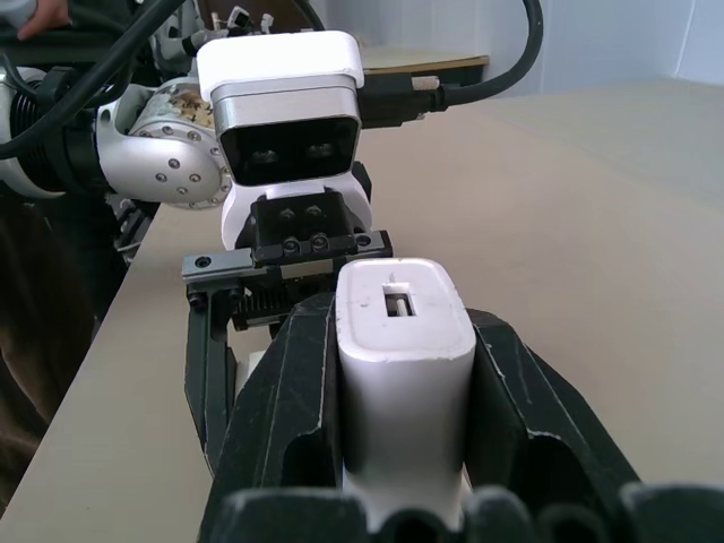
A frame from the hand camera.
Relative to the camera, the point at <316, 166> sits at a depth of 15.0 centimeters.
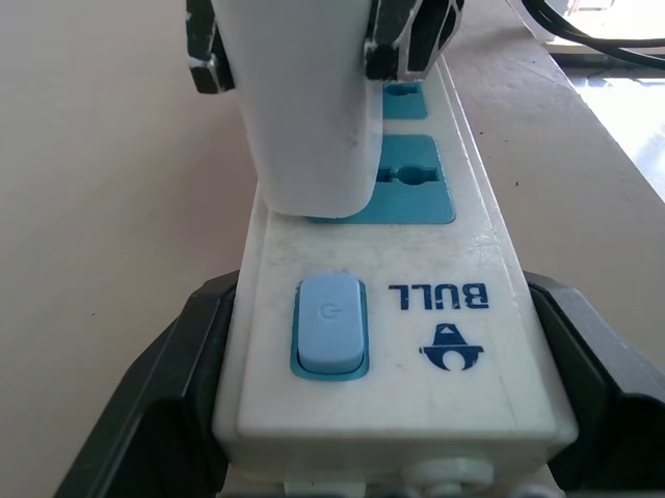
Relative to the camera, the point at <383, 420> sits at a depth of 6.4 centimeters.
